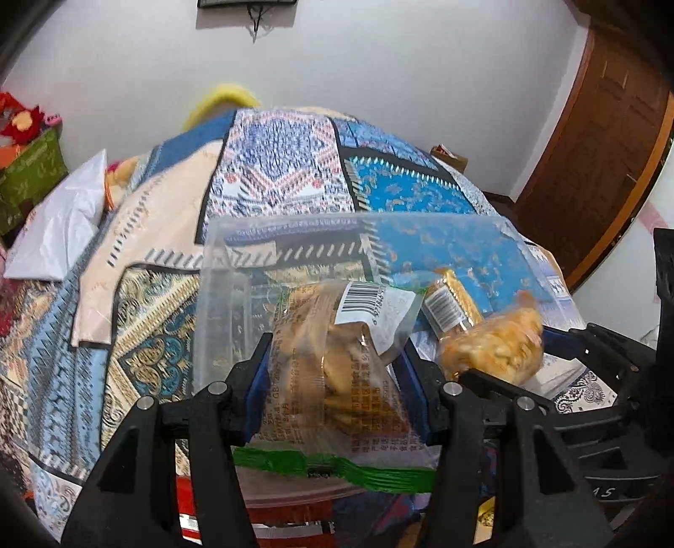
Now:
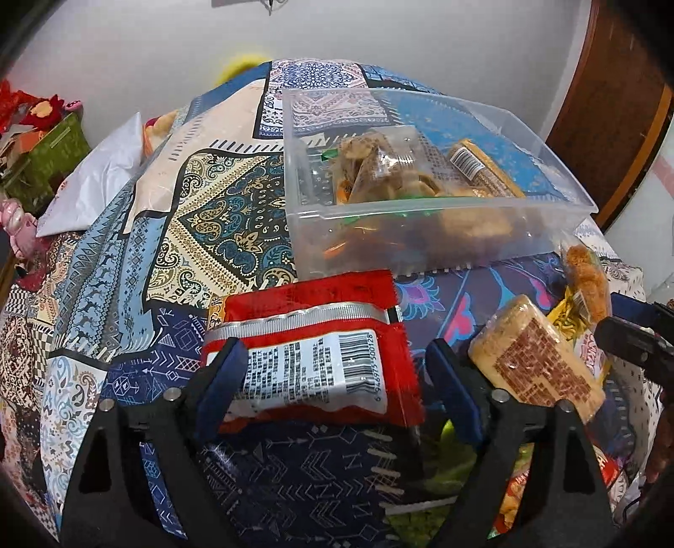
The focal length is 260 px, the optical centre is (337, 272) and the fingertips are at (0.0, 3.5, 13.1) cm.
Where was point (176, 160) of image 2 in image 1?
[113, 268]
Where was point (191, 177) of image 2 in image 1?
[127, 302]
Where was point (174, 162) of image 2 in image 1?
[112, 270]
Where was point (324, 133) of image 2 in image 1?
[276, 242]
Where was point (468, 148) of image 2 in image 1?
[449, 287]
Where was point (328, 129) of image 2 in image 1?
[282, 235]
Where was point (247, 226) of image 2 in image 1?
[184, 389]
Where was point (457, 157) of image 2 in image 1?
[434, 301]
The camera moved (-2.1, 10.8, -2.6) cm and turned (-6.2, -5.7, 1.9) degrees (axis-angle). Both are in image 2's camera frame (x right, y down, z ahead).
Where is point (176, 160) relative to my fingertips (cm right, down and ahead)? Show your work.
Same point in image 1: (113, 268)
Lens distortion: too large to triangulate
Depth ≈ 23.1 cm
Right of the camera ≈ -18.2 cm
Down from the camera ≈ -12.6 cm
From the fingertips = (right, down, depth) - fingertips = (-18.2, -12.6, 23.1) - (0.0, 3.5, 13.1) = (-18.2, -16.1, 10.0) cm
Between the fingers? no
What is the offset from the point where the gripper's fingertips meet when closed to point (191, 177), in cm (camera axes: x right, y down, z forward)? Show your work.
Same point in image 1: (127, 302)
Lens distortion: too large to triangulate
Depth ≈ 21.9 cm
Right of the camera ≈ -14.7 cm
Down from the camera ≈ -9.5 cm
From the fingertips = (right, down, depth) - fingertips = (-14.7, -9.5, 21.9) - (0.0, 3.5, 13.1) = (-14.7, -13.0, 8.8) cm
Between the fingers? no
